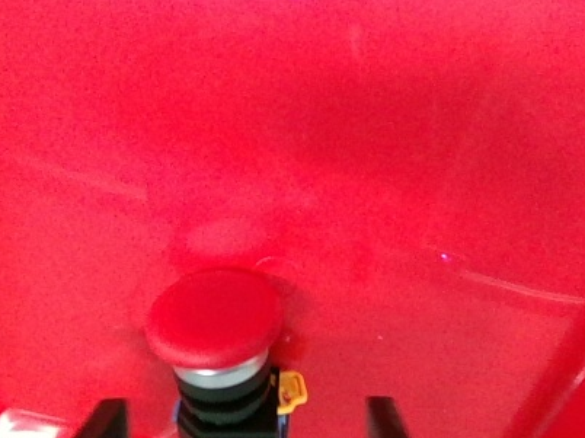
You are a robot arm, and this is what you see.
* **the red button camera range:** 16 centimeters
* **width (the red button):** 4 centimeters
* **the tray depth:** 15 centimeters
